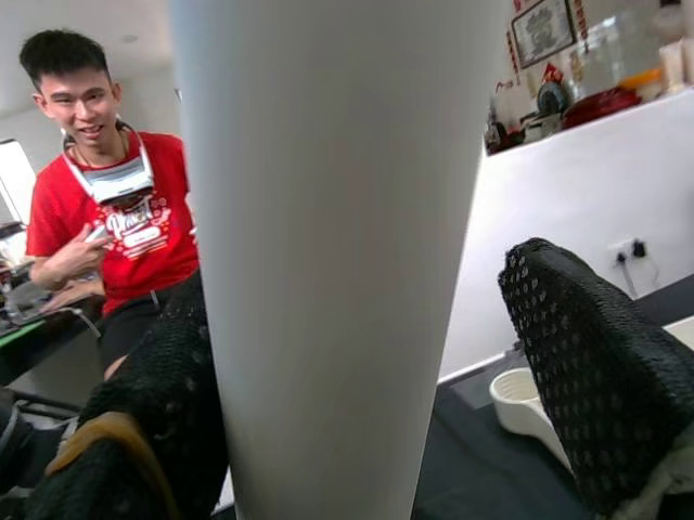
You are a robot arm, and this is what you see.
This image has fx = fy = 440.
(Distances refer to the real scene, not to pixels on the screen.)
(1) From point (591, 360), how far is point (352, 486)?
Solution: My estimate is 4.0 centimeters.
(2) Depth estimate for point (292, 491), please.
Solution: Roughly 6.2 centimeters from the viewpoint.
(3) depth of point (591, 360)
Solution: About 6.5 centimeters from the camera.
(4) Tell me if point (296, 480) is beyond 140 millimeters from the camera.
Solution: No.
